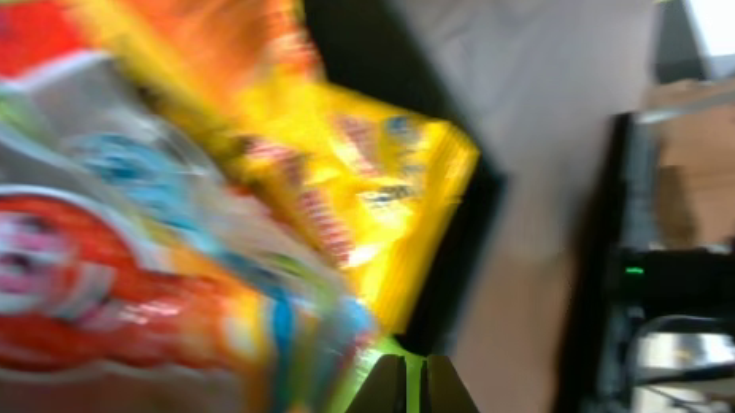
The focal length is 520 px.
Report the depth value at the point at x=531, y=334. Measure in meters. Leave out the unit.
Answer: 0.324
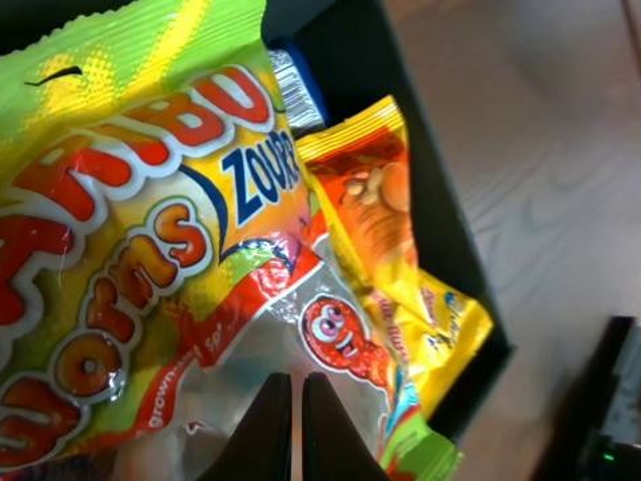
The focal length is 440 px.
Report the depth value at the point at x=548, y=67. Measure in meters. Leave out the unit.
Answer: 0.469
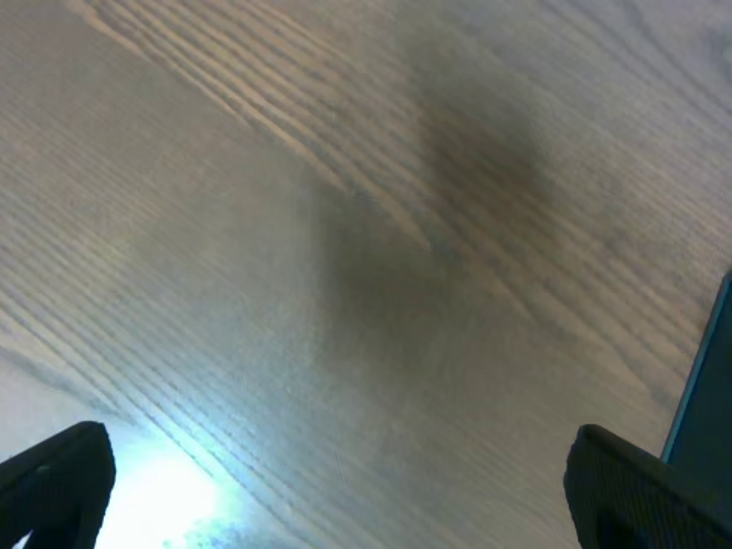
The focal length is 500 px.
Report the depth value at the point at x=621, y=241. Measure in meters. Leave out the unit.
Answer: 0.329
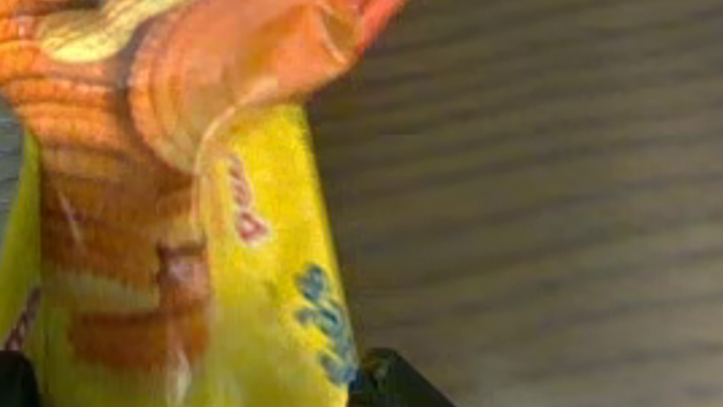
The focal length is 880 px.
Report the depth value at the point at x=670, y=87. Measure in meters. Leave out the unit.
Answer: 0.124
